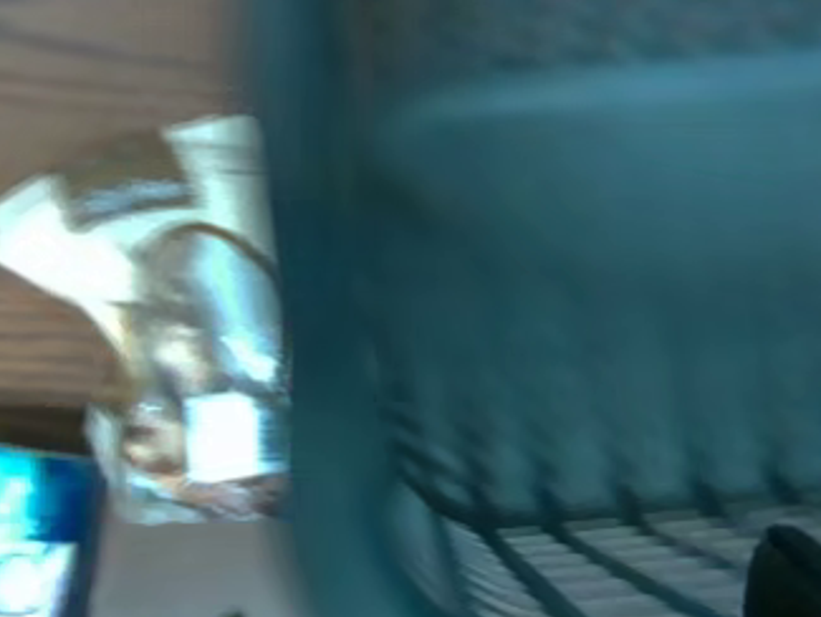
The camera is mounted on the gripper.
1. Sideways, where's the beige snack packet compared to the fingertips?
Left by 8.4 cm.
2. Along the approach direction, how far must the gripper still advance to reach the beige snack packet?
31.4 cm.
